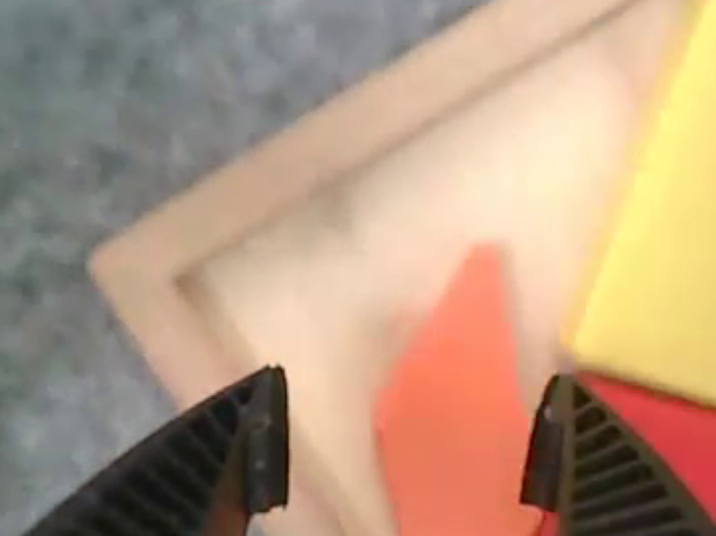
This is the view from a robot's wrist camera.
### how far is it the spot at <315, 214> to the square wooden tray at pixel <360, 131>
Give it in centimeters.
1.6 centimeters

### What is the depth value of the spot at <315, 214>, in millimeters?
149 millimeters

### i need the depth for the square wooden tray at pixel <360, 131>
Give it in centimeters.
14.4 centimeters

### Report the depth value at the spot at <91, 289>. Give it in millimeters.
152 millimeters

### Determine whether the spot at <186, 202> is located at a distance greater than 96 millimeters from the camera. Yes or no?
Yes

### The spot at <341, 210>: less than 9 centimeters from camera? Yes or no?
No

